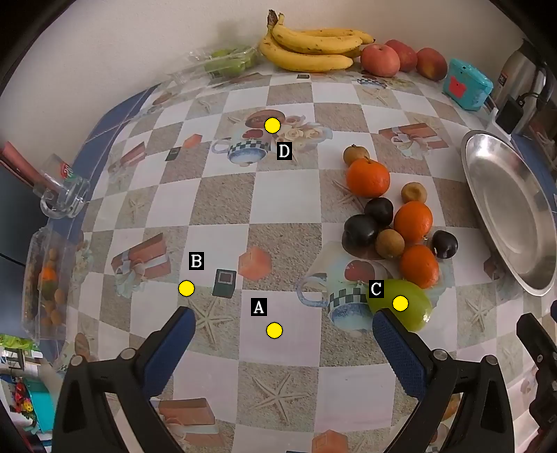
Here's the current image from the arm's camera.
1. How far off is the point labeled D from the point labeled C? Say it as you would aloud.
Twenty-four centimetres.
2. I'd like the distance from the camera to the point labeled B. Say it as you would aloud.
Nineteen centimetres.
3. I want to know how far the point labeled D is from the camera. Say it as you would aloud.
Twenty-four centimetres.
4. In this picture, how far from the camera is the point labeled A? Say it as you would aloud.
Sixteen centimetres.
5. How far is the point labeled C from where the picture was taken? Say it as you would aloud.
Thirteen centimetres.
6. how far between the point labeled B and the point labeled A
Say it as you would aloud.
Nine centimetres.
